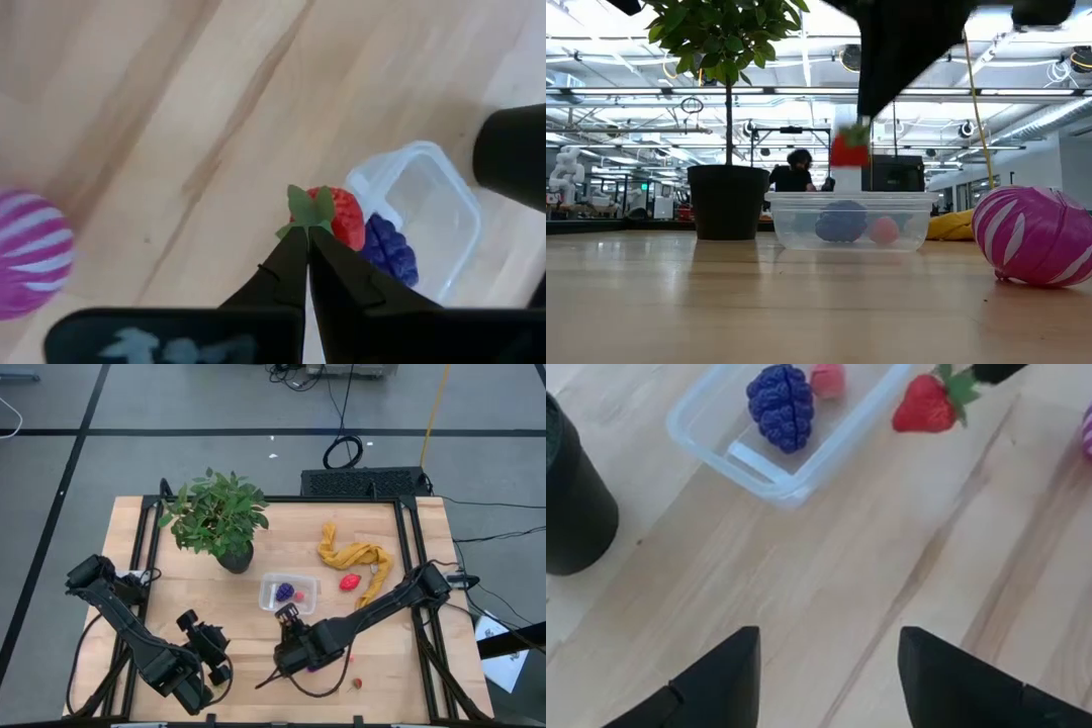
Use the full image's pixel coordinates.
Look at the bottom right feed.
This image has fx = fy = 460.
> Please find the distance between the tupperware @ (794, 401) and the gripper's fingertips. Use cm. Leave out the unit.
25.3
